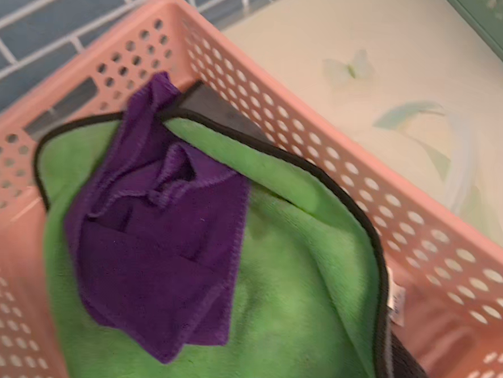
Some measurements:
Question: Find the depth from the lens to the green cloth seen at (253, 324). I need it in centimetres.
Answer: 25.9 centimetres

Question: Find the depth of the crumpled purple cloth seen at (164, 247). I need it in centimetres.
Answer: 28.8 centimetres

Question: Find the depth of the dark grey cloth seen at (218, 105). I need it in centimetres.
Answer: 33.4 centimetres

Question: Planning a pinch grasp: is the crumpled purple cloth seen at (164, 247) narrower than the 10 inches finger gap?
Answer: yes

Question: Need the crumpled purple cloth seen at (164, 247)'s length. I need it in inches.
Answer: 7.9 inches

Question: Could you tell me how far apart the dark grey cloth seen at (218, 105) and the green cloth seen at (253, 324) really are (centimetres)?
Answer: 17.0 centimetres

